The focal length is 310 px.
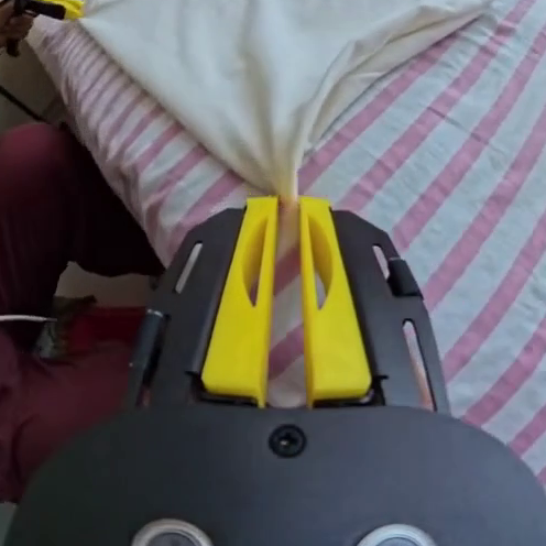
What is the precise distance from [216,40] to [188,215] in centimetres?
22.7

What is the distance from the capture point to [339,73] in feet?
0.77

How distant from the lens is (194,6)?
0.32 m

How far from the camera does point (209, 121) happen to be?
267 millimetres

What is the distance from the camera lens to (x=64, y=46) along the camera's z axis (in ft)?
1.37

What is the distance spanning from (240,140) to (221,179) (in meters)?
0.04

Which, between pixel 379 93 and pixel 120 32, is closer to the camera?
pixel 379 93

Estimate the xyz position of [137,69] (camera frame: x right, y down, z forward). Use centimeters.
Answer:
(-18.2, -25.0, 31.7)

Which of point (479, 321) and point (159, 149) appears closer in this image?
point (479, 321)

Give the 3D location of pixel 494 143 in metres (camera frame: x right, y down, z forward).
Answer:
(0.190, -0.101, 0.203)

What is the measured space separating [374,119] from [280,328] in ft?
0.62

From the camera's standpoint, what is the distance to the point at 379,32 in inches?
9.38

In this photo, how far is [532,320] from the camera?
0.17m

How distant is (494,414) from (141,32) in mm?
597

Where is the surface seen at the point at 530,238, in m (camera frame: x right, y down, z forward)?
(0.194, -0.016, 0.184)

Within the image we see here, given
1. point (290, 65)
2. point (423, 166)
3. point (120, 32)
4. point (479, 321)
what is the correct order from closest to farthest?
point (479, 321), point (423, 166), point (290, 65), point (120, 32)

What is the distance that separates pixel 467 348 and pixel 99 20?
2.358 feet

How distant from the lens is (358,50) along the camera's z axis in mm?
240

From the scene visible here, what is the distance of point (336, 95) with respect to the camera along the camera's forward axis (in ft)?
0.78

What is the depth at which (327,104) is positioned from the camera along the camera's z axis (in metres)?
0.24

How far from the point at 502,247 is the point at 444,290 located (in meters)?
0.06

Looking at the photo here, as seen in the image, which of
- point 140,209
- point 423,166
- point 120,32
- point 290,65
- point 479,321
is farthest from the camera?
point 120,32

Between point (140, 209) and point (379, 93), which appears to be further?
point (140, 209)
